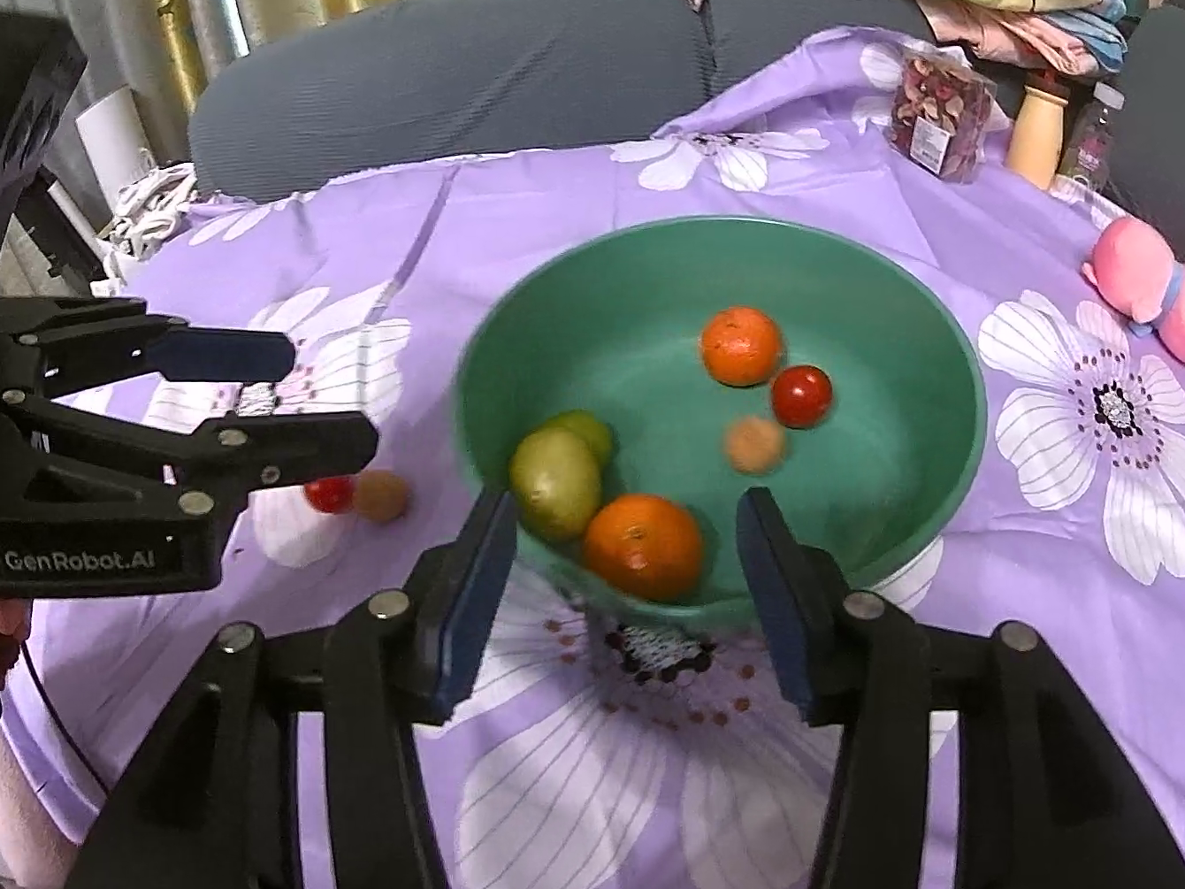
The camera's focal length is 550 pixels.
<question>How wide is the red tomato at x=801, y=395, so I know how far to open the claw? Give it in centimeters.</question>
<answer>I'd say 3.0 cm.</answer>
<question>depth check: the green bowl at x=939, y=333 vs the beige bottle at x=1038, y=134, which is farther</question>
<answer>That's the beige bottle.</answer>
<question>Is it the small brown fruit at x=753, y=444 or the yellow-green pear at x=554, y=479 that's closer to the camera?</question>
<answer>The yellow-green pear is the nearer one.</answer>
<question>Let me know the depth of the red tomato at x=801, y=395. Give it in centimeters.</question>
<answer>Roughly 24.0 cm.</answer>
